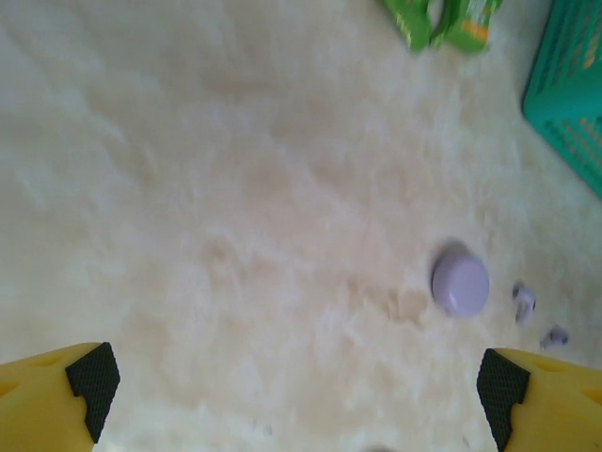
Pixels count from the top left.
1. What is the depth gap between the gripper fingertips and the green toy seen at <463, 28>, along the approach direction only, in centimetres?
About 25.2 cm along the axis.
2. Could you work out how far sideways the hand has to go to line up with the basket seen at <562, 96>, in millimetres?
Close to 216 mm to the right.
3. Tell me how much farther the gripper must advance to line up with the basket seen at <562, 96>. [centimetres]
About 24.8 cm along the axis.
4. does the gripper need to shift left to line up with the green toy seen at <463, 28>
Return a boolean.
False
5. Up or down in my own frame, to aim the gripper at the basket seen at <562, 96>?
It's up in the gripper's frame.
